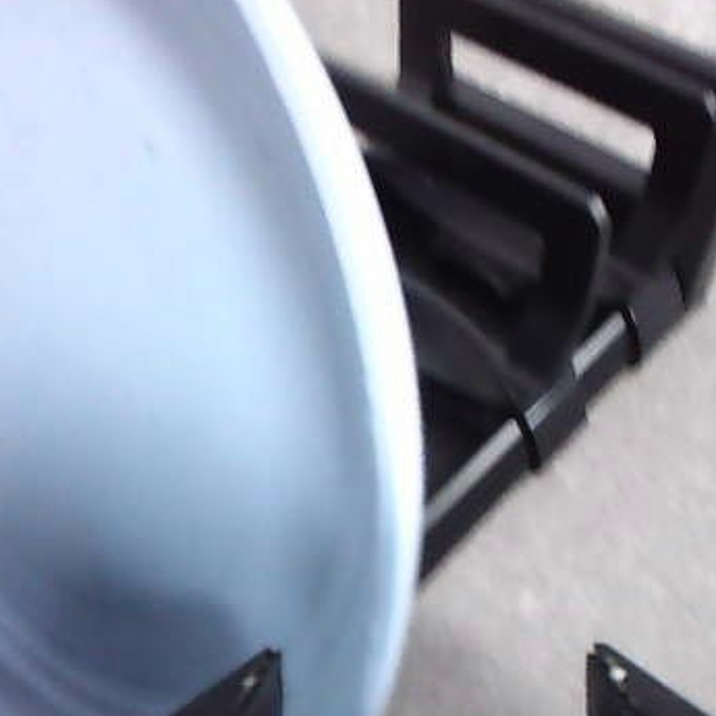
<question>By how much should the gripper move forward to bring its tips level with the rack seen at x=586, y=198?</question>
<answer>4.6 inches</answer>
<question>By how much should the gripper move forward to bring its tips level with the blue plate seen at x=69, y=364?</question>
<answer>2.2 inches</answer>
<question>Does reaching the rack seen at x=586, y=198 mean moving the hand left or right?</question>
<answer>right</answer>
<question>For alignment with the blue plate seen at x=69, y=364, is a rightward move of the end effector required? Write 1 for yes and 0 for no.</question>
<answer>0</answer>
